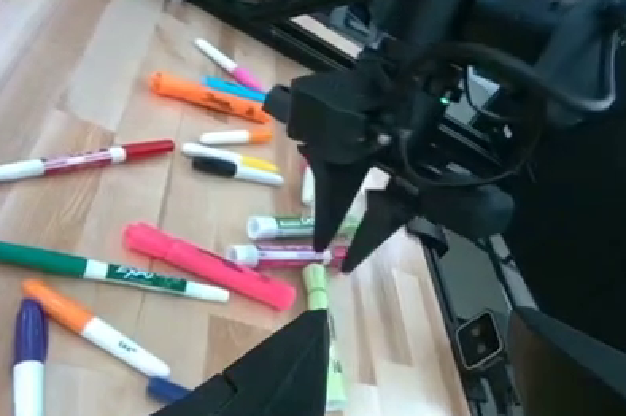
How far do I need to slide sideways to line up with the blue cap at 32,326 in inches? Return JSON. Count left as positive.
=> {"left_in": 7}
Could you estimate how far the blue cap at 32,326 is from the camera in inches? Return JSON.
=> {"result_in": 10}
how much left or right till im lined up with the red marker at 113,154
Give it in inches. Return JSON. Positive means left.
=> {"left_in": 8}
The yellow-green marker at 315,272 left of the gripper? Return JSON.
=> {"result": true}
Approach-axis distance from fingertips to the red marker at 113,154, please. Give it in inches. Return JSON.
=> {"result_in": 11}
